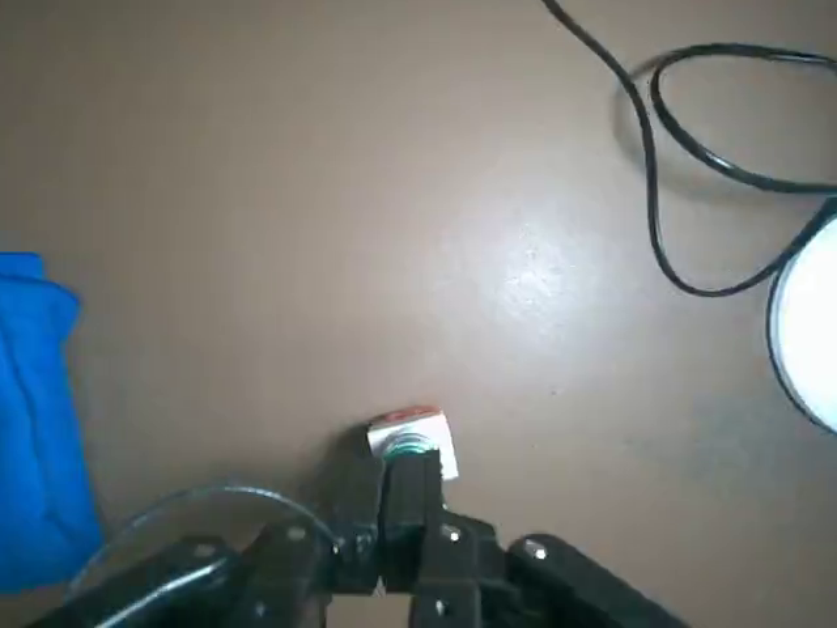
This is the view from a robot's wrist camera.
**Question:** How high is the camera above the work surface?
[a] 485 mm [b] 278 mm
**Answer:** b

